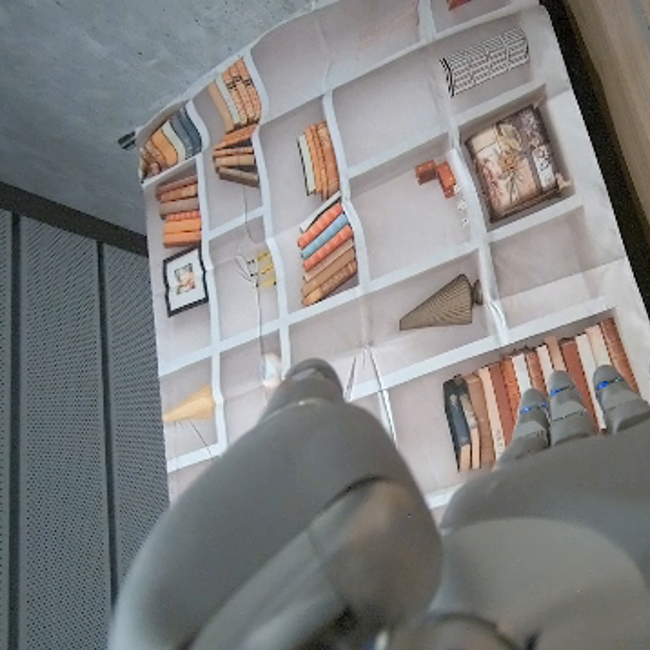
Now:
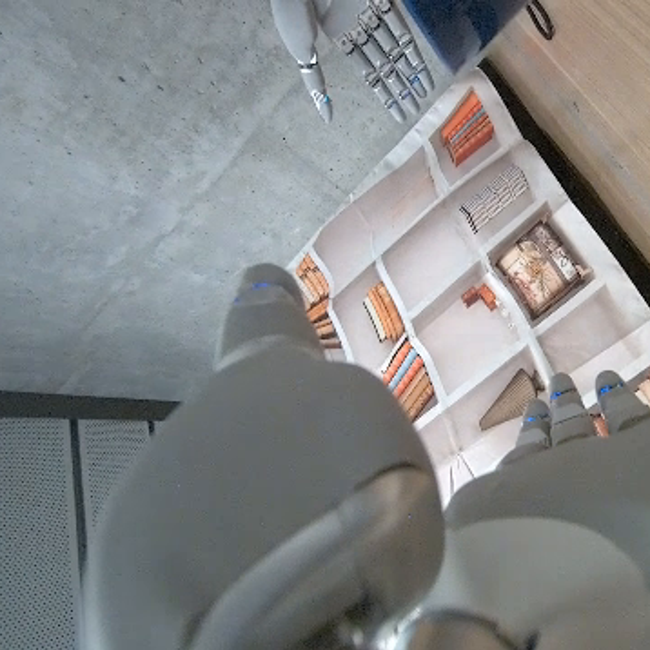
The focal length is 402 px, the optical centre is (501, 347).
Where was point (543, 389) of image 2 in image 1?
[481, 307]
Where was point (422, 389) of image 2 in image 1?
[343, 264]
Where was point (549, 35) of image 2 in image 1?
out of view
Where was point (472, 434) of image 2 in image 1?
[388, 331]
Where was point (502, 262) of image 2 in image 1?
[473, 141]
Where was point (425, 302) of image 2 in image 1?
[372, 162]
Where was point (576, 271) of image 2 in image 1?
[555, 180]
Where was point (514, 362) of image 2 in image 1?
[457, 264]
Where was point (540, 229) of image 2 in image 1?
[527, 115]
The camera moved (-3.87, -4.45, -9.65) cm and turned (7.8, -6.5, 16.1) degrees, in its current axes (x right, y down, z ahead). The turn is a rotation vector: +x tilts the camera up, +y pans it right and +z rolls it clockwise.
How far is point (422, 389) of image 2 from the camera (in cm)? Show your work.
In image 1: (343, 264)
Lens distortion: small, but non-square pixels can throw off triangulation
Depth by eye ≈ 78.8 cm
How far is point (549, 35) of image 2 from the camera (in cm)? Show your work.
In image 1: out of view, so can't triangulate
Depth by eye ≈ 40.1 cm
